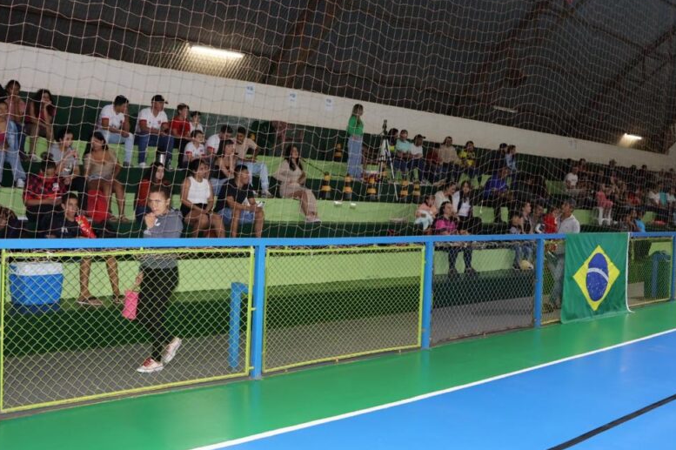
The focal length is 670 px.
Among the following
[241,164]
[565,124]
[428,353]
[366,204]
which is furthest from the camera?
[565,124]

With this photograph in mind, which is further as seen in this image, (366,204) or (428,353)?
(366,204)

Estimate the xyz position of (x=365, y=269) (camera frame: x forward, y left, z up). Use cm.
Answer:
(1127, -46, -74)

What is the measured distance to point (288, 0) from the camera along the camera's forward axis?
14071 millimetres

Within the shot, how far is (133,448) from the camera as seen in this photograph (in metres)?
4.39

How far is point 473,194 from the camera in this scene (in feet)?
49.0

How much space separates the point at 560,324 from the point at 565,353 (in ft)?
5.74

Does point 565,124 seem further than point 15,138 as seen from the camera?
Yes

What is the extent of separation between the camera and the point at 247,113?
13.9 meters

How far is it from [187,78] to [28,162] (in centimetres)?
458

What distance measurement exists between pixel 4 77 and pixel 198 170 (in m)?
4.06

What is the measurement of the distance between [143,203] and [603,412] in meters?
5.94

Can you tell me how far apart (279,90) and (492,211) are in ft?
17.6

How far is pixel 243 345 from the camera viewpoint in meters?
6.59

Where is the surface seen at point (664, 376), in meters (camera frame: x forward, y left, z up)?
(6.61, -3.16, -1.47)

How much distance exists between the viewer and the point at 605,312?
9790 millimetres

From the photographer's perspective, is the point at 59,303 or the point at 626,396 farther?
the point at 59,303

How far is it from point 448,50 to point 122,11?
8.04 meters

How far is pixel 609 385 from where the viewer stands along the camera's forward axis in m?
6.25

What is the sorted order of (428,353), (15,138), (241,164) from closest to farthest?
(428,353) → (15,138) → (241,164)

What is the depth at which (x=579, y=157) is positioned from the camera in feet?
71.6

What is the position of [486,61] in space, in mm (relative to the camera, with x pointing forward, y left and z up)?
(17739, -3909, 4303)

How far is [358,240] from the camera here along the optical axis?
6.68 meters
